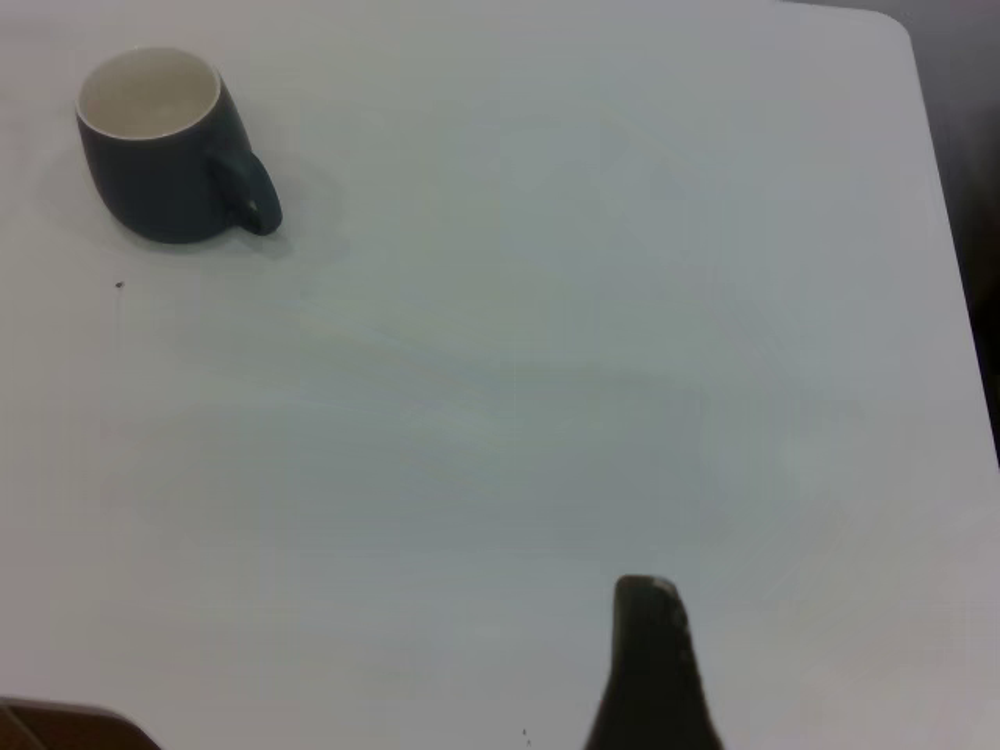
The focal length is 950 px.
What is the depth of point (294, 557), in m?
0.495
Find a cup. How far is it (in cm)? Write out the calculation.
Pixel: (175, 167)
Opposite edges: (97, 190), (241, 121)
Size in the image = sqrt((241 - 97)^2 + (190 - 121)^2) = 160 px
Physical size: about 9.4 cm
Distance from the camera = focal length * physical size / size in the image = 950 * 9.4 / 160 = 55.8 cm
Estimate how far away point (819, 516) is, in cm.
51.6
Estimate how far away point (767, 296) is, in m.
0.592
